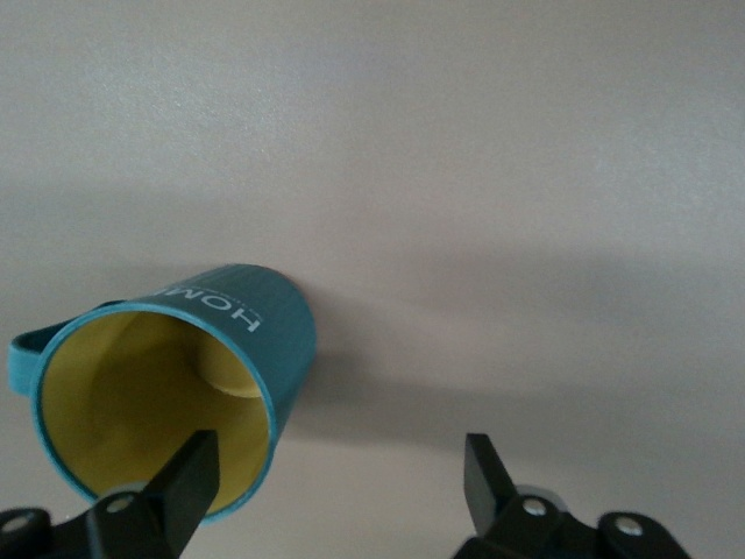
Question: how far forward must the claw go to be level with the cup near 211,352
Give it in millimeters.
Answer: 81 mm.

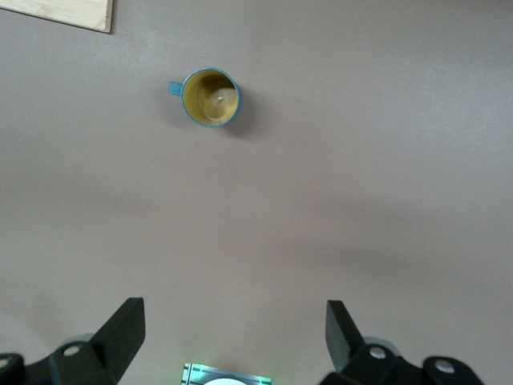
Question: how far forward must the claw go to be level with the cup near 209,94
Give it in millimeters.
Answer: 386 mm.

